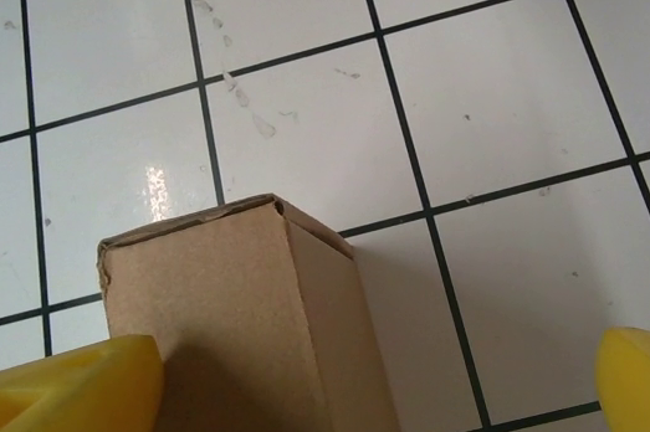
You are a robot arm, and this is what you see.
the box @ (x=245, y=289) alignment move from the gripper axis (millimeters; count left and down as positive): (26, -8)
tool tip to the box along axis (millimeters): 10
